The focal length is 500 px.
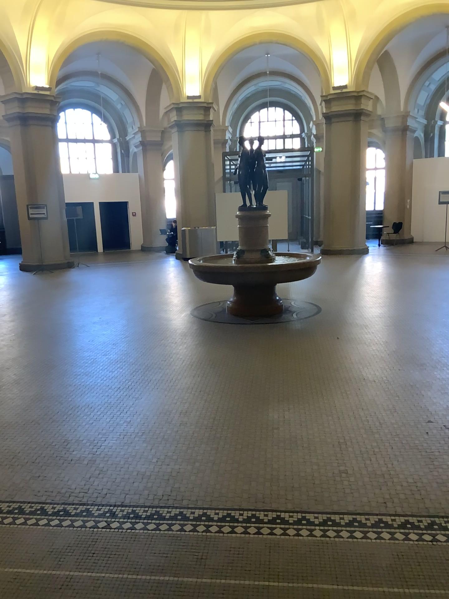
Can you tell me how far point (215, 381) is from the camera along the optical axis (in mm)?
4426

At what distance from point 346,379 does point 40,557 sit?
289cm

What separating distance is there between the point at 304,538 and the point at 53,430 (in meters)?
2.01

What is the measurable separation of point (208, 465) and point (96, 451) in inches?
30.1

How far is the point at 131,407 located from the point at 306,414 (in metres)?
1.36

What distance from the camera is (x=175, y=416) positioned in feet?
12.2

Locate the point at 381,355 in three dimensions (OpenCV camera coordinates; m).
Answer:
(1.57, 0.62, 4.93)

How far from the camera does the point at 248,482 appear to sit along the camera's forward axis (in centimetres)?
279

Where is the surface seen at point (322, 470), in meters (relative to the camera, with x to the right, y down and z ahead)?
(0.58, 1.03, 2.89)

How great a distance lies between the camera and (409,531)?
232cm

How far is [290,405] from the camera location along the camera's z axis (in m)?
3.87

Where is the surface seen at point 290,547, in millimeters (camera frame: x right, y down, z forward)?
(301, 1153, 2248)

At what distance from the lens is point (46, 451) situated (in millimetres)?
3236

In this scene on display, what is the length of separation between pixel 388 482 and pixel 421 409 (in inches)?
43.0

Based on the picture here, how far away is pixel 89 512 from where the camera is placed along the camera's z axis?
256 cm

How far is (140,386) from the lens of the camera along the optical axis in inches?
172

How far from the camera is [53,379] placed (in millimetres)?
4586
